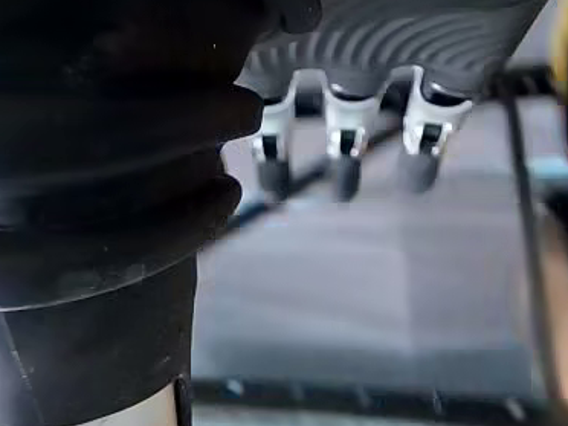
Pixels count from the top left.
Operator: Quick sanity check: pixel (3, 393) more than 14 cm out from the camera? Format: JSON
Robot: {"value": false}
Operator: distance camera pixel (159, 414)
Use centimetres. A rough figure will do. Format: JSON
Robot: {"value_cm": 9}
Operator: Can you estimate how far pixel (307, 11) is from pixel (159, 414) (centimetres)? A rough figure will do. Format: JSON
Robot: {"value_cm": 8}
